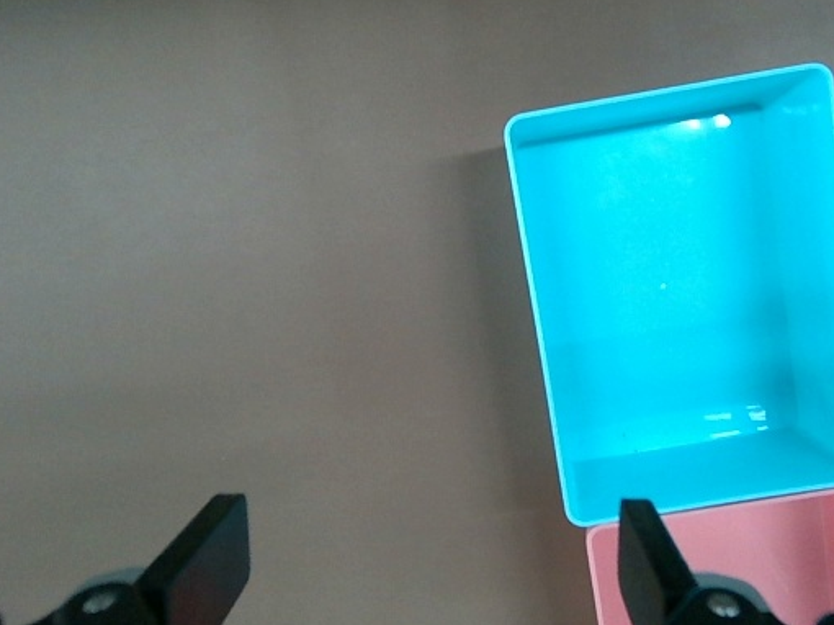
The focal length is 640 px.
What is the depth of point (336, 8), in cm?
54.1
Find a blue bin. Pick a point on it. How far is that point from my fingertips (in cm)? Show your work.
Where the fingertips would meet: pixel (439, 512), depth ≈ 16.4 cm
Blue bin: pixel (682, 213), depth ≈ 55.8 cm
Ahead = object depth - fingertip depth = 55.8 - 16.4 = 39.4 cm
Right of the fingertips ≈ 18.8 cm
Down from the fingertips ≈ -12.1 cm
Straight-line distance = sqrt(ahead^2 + right^2 + down^2) = sqrt(39.4^2 + 18.8^2 + (-12.1)^2) = 45.3 cm
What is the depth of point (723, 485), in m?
0.505
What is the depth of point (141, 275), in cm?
56.8
